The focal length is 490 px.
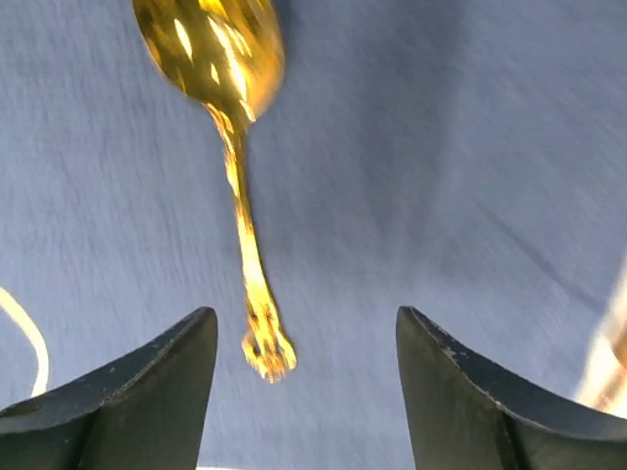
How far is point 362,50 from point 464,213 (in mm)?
57

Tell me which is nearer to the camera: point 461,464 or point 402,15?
point 461,464

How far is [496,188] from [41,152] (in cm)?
14.0

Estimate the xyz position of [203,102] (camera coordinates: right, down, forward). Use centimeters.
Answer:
(-2.9, -3.5, 12.8)

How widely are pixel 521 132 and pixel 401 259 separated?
0.05m

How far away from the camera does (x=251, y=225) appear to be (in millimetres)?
160

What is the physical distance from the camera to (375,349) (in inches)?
7.38

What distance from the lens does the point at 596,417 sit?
2.68 inches

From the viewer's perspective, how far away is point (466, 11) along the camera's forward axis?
4.56 inches

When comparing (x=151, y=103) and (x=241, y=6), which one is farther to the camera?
(x=151, y=103)

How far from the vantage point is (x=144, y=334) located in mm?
199

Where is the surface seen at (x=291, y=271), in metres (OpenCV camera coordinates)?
(-0.008, 0.013, 0.169)

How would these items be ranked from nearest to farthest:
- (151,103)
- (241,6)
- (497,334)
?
(241,6) → (151,103) → (497,334)

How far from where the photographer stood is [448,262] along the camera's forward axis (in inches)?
6.22

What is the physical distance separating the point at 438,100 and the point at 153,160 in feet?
0.28

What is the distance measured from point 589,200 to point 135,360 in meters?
0.13

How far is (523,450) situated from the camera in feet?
0.20

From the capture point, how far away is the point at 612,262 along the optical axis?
15.1cm

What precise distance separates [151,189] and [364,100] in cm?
7.3

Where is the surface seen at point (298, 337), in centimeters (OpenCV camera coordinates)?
(-0.6, 4.0, 18.9)

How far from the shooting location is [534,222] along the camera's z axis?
0.14 meters

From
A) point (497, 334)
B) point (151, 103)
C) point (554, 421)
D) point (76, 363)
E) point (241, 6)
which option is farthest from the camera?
point (76, 363)

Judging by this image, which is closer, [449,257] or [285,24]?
[285,24]
